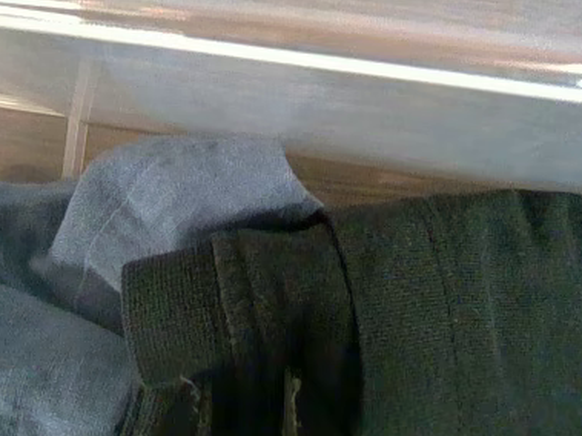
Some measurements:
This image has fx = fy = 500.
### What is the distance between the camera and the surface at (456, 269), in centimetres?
10.4 cm

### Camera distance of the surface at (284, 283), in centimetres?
9.5 cm

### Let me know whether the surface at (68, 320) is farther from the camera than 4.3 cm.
yes

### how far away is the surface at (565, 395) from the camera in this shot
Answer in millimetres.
108 mm

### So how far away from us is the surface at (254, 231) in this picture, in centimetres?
10.1 cm

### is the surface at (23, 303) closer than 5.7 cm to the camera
no

